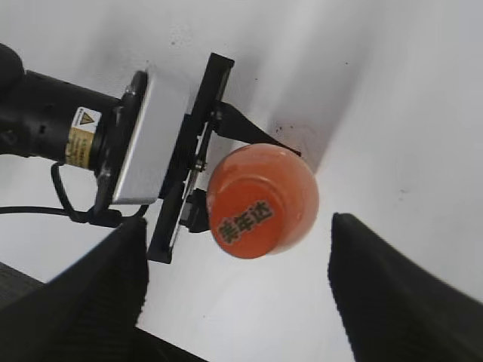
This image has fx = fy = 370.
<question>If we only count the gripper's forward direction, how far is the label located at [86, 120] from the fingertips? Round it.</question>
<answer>Approx. 0.14 meters.</answer>
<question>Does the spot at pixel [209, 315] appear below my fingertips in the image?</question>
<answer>Yes.</answer>
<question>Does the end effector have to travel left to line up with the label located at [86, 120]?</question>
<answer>yes</answer>
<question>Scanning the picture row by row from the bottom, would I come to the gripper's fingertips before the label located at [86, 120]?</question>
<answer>Yes.</answer>
